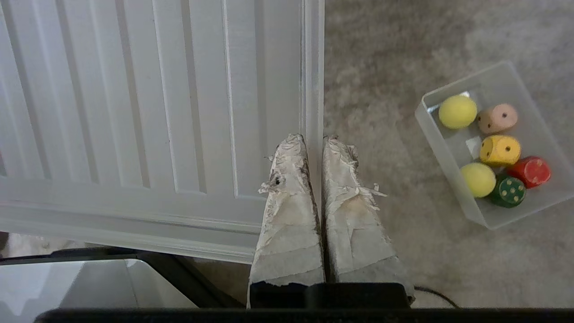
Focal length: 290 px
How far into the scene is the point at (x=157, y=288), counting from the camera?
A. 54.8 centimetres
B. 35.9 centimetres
B
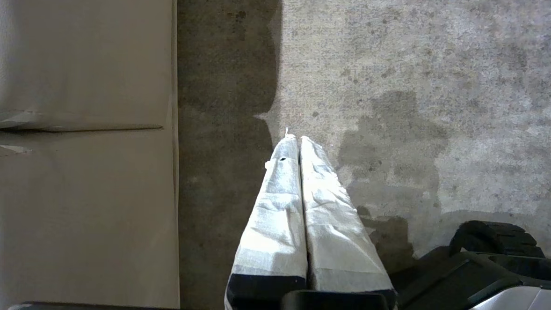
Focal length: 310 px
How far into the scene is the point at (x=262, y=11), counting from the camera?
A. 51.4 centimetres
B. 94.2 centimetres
A
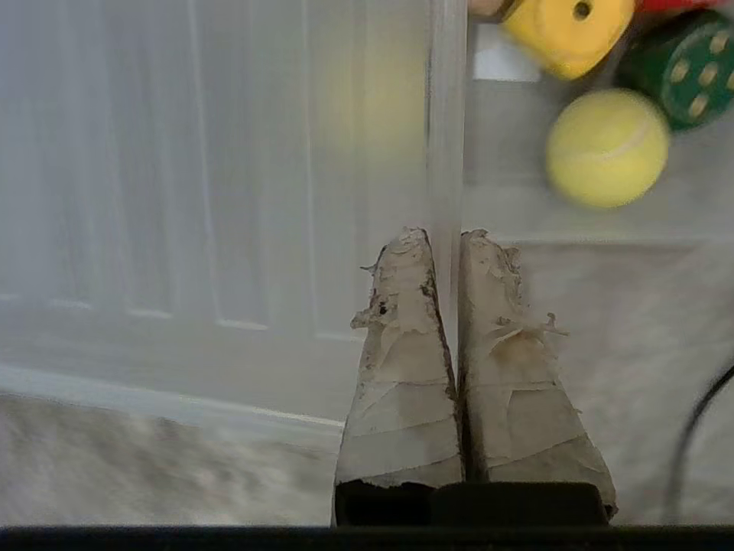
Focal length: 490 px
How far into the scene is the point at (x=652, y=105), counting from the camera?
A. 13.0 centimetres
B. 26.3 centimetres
B
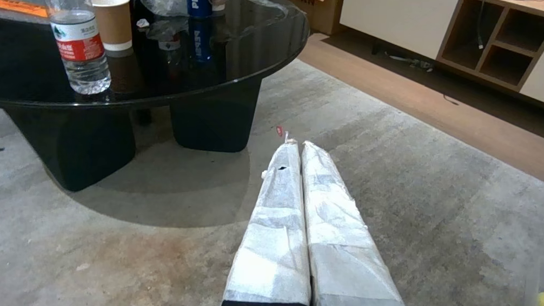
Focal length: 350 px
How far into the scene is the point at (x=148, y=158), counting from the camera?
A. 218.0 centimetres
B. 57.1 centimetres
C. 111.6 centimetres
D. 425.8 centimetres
C
